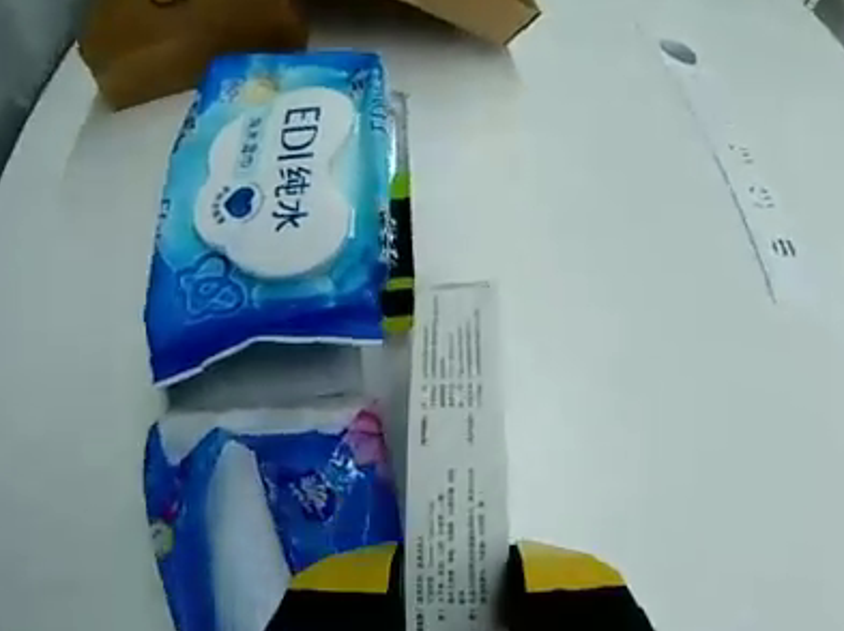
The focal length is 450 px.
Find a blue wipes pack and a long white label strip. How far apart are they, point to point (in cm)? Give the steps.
Blue wipes pack: at (278, 207), depth ≈ 17.4 cm
Long white label strip: at (456, 464), depth ≈ 11.7 cm
Offset across the image ≈ 11.8 cm
Depth offset = 17.4 - 11.7 = 5.7 cm
Straight-line distance = √(offset across the image² + depth offset²) = √(11.8² + 5.7²) = 13.1 cm
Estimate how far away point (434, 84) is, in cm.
25.7
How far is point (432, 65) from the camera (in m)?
0.263
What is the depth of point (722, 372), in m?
0.219
